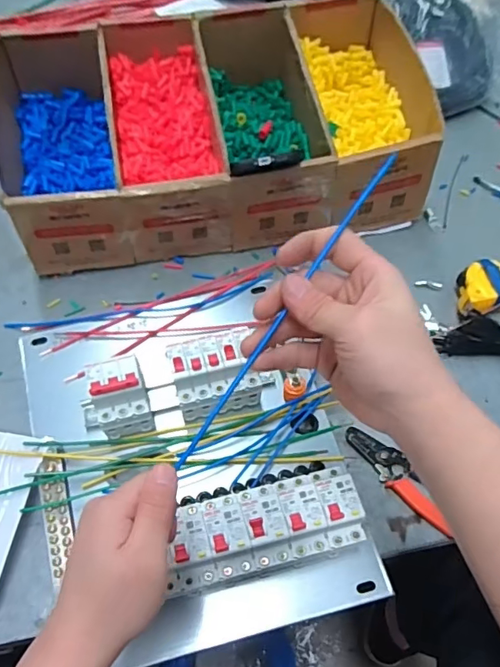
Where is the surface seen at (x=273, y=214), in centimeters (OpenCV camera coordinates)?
(2.8, -13.3, 70.8)

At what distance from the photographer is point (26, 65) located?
80.5cm

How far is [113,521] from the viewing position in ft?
0.978

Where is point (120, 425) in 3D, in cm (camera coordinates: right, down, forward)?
(-13.7, 10.3, 52.8)

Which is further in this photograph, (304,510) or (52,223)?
(52,223)

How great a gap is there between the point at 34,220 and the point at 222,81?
390 millimetres

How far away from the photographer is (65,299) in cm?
68.9

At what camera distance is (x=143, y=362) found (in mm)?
629

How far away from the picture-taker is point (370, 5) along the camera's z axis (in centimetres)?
85.4

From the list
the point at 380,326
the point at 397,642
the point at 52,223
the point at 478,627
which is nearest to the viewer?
the point at 380,326

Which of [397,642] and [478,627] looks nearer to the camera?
[478,627]

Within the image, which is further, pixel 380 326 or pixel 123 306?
pixel 123 306

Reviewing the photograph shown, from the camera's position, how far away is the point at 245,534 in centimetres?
42.6

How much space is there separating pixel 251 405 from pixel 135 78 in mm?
506

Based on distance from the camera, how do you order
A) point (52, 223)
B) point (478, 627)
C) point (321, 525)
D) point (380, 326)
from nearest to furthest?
point (380, 326), point (478, 627), point (321, 525), point (52, 223)

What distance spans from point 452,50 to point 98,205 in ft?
2.006

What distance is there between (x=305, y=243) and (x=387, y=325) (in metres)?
0.089

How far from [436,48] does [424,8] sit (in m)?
0.055

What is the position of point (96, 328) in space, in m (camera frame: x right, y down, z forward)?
(-0.190, 0.005, 0.651)

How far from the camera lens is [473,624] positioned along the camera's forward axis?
0.357 metres

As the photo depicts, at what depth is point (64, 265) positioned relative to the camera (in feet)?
2.276

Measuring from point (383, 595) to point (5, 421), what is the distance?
45.5 cm

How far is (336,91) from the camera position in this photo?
856 mm
